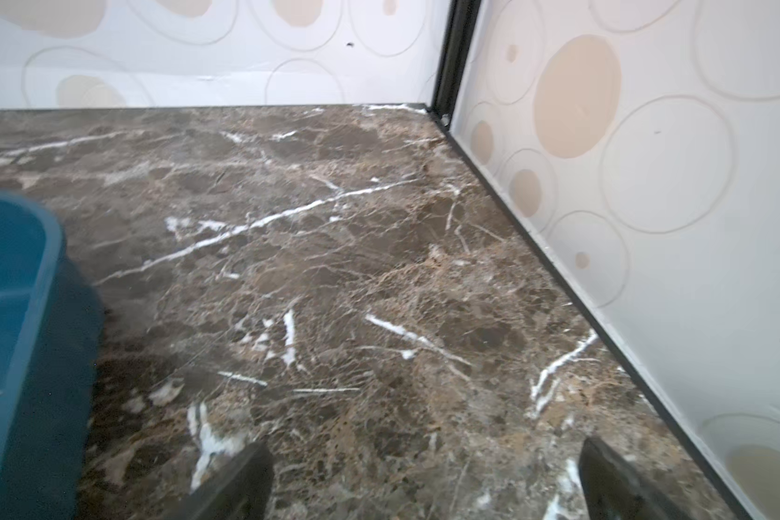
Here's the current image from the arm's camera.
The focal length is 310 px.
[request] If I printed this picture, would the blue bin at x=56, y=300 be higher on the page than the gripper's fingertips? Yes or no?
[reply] Yes
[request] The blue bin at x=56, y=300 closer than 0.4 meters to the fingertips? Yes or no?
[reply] Yes
